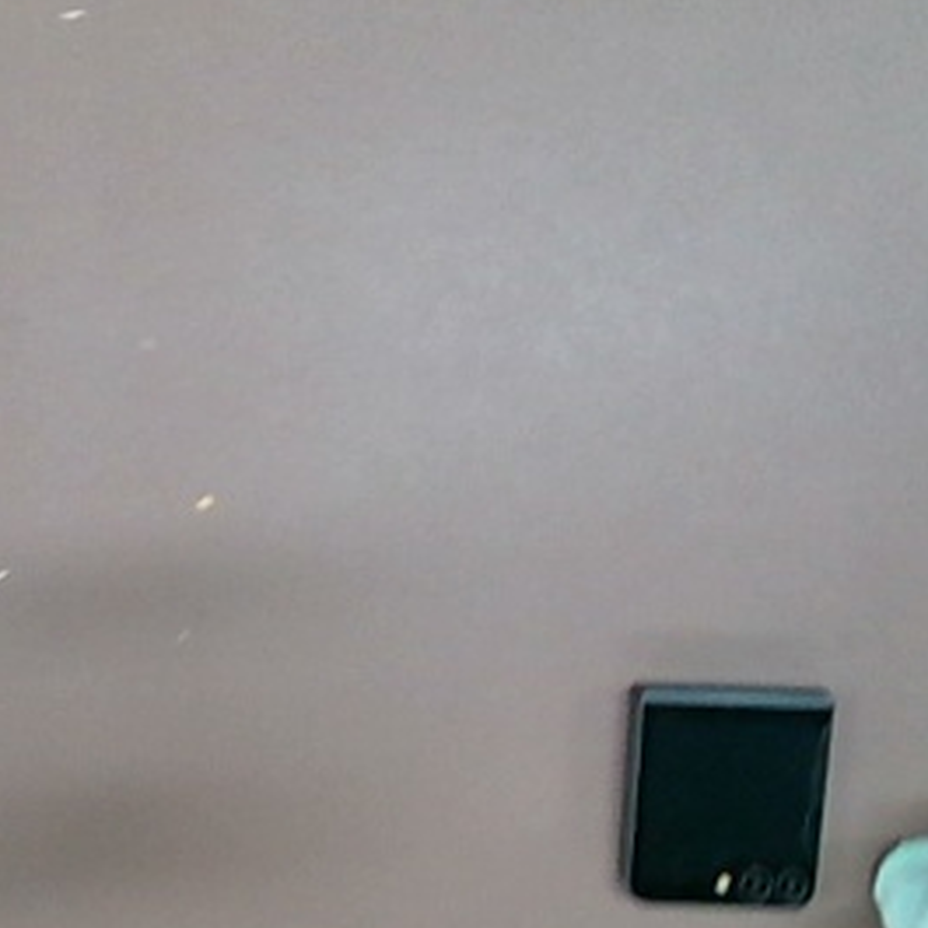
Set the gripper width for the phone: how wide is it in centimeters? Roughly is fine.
7 centimeters.
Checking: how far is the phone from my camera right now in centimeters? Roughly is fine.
50 centimeters.
